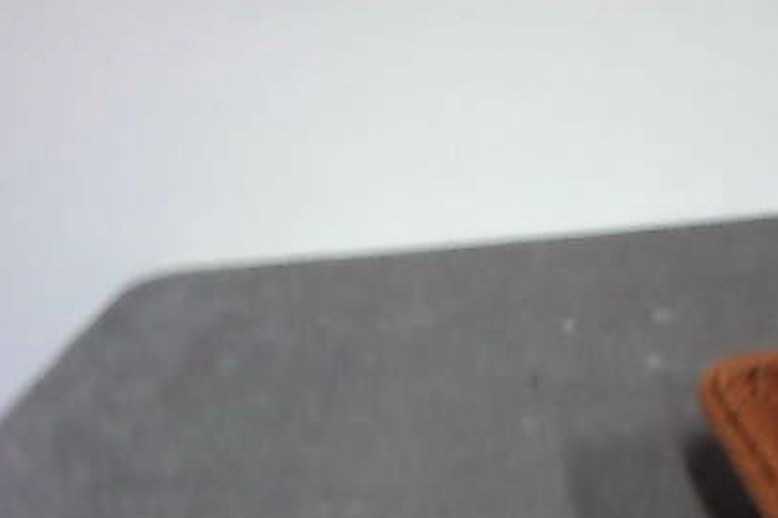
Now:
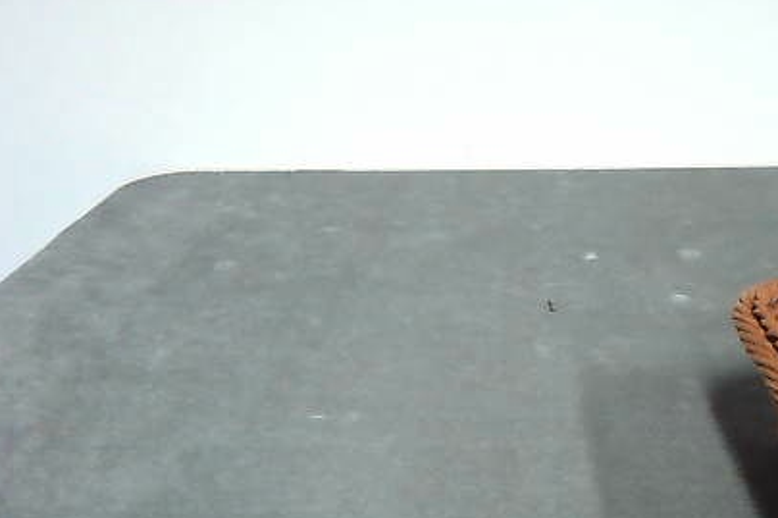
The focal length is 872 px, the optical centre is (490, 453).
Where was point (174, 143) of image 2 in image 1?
[170, 245]
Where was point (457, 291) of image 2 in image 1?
[446, 372]
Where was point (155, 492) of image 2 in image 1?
out of view
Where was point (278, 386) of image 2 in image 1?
[284, 481]
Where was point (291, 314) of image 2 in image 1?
[292, 408]
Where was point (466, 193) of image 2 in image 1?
[449, 270]
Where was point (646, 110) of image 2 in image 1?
[612, 178]
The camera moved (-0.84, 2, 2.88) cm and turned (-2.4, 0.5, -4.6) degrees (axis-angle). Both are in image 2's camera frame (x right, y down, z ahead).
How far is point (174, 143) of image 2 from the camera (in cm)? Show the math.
Match in image 1: (170, 245)
Lens distortion: small
Corrected for the turn = (170, 245) rotated by (2.4, -0.5, 4.6) degrees = (177, 179)
Disparity in y = 179 - 143 = 36 px
Pixels from centre = 179 - 453 = -274 px
Depth = (focal length * move down - pixels from centre * move ahead) / disparity = (872 * 2 - (-274) * 2.88) / 36 = (1744 - (-789.12)) / 36 = 2533.12 / 36 = 70.4 cm
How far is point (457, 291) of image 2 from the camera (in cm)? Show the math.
Match in image 1: (446, 372)
Lens distortion: small
Corrected for the turn = (446, 372) rotated by (2.4, -0.5, 4.6) degrees = (446, 331)
Disparity in y = 331 - 291 = 40 px
Pixels from centre = 331 - 453 = -122 px
Depth = (focal length * move down - pixels from centre * move ahead) / disparity = (872 * 2 - (-122) * 2.88) / 40 = (1744 - (-351.36)) / 40 = 2095.36 / 40 = 52.4 cm
